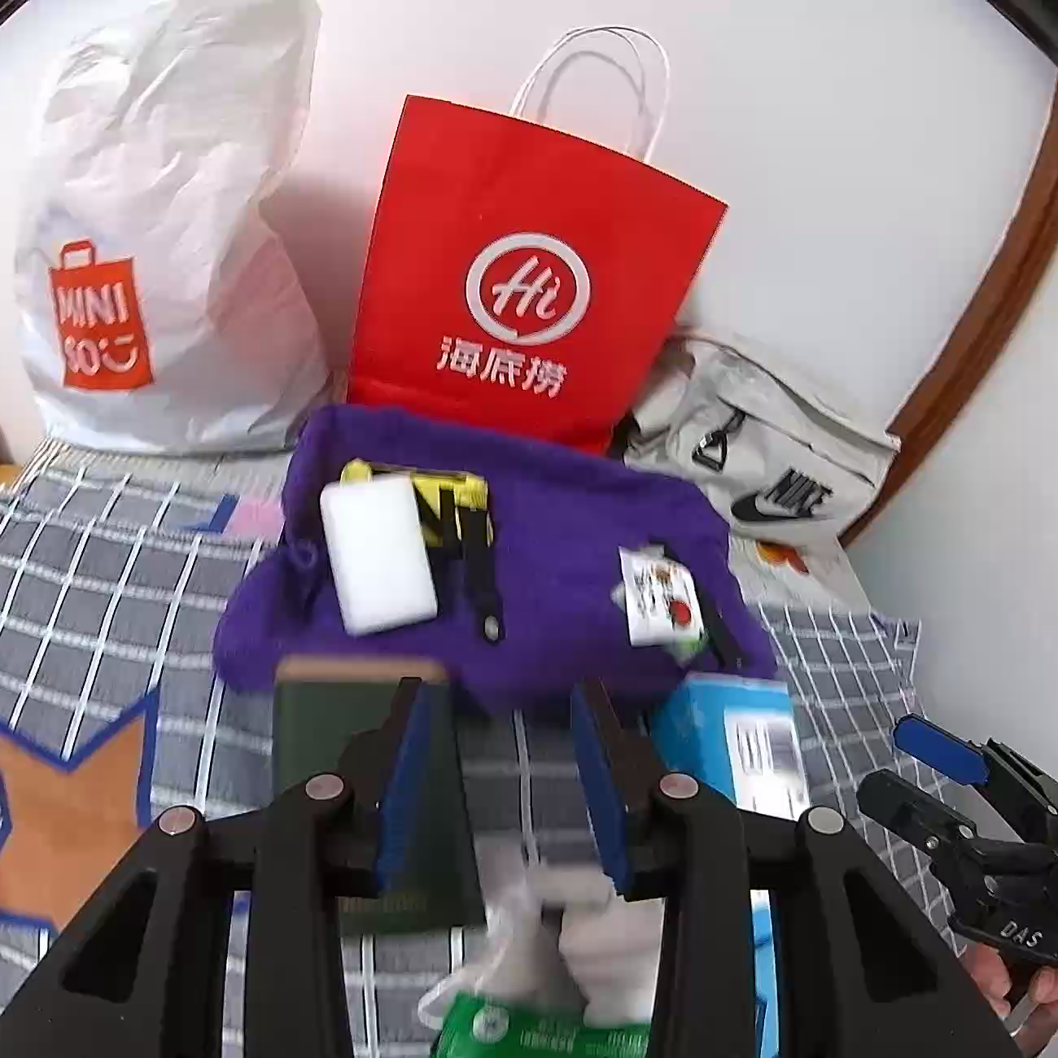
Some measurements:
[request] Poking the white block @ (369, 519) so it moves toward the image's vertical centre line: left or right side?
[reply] left
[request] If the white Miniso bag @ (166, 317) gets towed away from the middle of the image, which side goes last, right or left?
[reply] right
